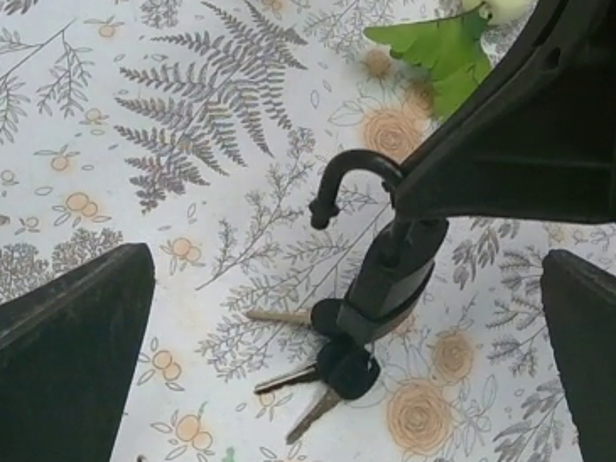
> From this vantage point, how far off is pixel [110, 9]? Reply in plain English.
Pixel [110, 9] appears at a camera distance of 399 millimeters.
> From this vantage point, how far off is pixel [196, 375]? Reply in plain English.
Pixel [196, 375] appears at a camera distance of 355 millimeters.
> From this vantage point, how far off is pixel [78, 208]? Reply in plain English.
Pixel [78, 208] appears at a camera distance of 362 millimeters.
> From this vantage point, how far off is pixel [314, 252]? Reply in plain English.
Pixel [314, 252] appears at a camera distance of 392 millimeters.
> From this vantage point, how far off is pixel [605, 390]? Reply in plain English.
Pixel [605, 390] appears at a camera distance of 112 millimeters.
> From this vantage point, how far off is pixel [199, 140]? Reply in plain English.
Pixel [199, 140] appears at a camera distance of 392 millimeters.
